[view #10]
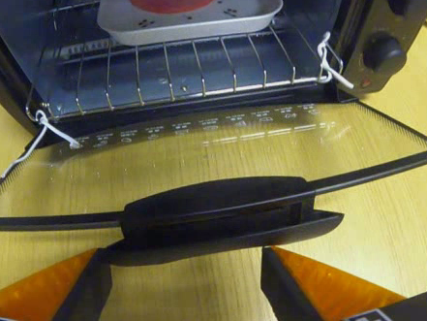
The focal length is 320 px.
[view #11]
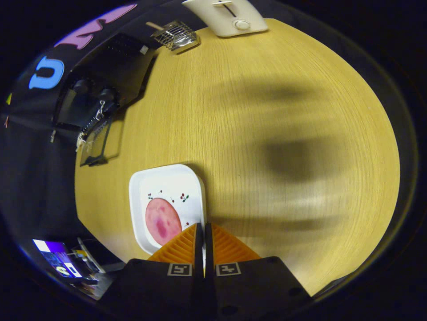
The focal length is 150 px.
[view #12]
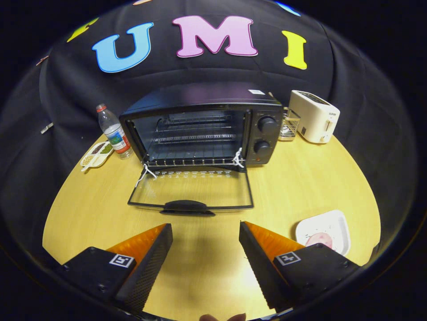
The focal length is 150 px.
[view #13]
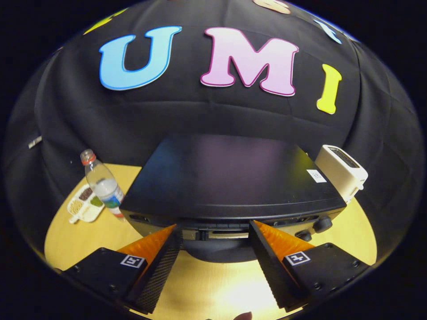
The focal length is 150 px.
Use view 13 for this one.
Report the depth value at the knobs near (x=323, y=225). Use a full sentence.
Seen from the camera, the knobs near (x=323, y=225) lie at a depth of 0.159 m.
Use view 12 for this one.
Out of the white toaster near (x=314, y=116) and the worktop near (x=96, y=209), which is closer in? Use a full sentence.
In the depth comparison of the white toaster near (x=314, y=116) and the worktop near (x=96, y=209), the closer one is the worktop.
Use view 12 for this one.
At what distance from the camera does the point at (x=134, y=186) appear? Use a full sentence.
In camera coordinates, the point at (x=134, y=186) has a depth of 0.347 m.
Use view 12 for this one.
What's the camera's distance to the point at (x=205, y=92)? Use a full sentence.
The depth of the point at (x=205, y=92) is 0.313 m.
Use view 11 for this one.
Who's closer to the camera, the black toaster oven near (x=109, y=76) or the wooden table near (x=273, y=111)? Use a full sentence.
Between the wooden table near (x=273, y=111) and the black toaster oven near (x=109, y=76), the nearer to the camera turns out to be the wooden table.
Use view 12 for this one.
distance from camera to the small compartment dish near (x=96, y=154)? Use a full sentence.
The distance from the camera to the small compartment dish near (x=96, y=154) is 0.446 m.
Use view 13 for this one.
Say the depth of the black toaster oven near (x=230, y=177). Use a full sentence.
The camera depth at the black toaster oven near (x=230, y=177) is 0.197 m.
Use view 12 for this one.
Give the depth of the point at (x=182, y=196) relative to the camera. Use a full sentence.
The depth of the point at (x=182, y=196) is 0.322 m.
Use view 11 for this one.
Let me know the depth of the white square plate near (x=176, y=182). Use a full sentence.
The camera depth at the white square plate near (x=176, y=182) is 0.181 m.
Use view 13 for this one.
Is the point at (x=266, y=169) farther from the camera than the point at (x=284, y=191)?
yes
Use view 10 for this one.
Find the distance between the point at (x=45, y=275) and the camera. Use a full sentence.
The point at (x=45, y=275) appears at a camera distance of 0.117 m.
